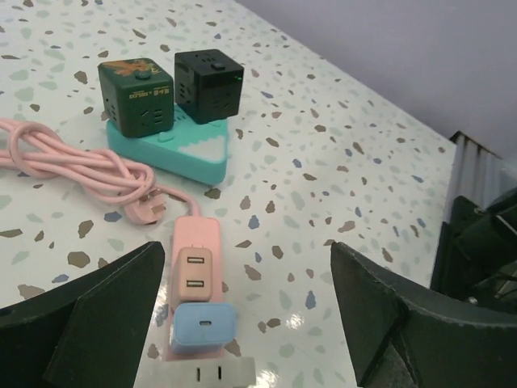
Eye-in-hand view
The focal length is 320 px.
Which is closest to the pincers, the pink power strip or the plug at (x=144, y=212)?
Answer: The pink power strip.
